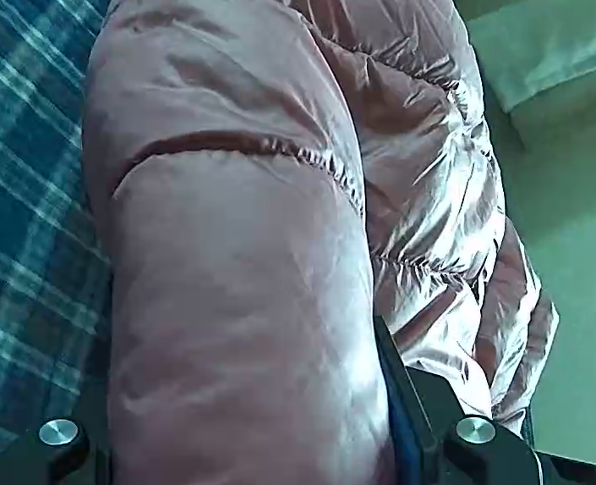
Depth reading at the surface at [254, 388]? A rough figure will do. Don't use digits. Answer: eight centimetres
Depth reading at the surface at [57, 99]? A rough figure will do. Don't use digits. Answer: nineteen centimetres
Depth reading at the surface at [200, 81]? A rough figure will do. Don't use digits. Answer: eleven centimetres
